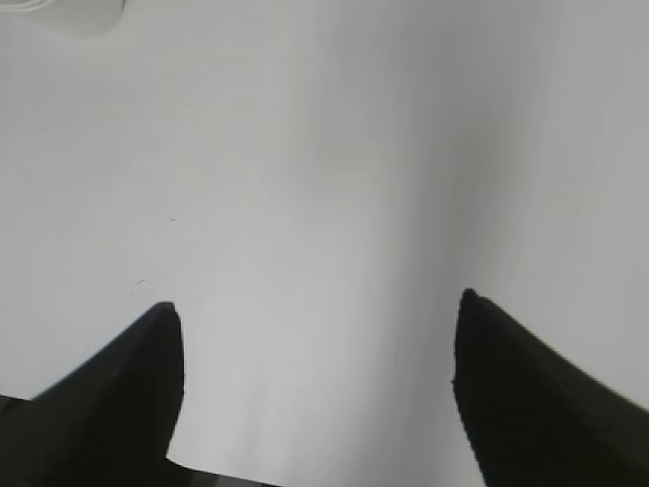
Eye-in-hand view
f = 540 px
**Camera distance of pixel column 239, row 128?**
roughly 0.367 m

**Which is the closer of the two, pixel column 212, row 62 or pixel column 66, row 447?**
pixel column 66, row 447

**Estimate the camera's range to pixel column 381, row 13.**
roughly 0.359 m

**Camera distance of pixel column 505, row 280?**
roughly 0.374 m

**Estimate the true distance between pixel column 381, row 13 and pixel column 212, row 62.**
roughly 0.119 m

**Tell me the distance from the viewpoint to pixel column 291, row 165.**
roughly 0.369 m

**How far from the camera would you say pixel column 425, row 218 is?**
roughly 0.371 m

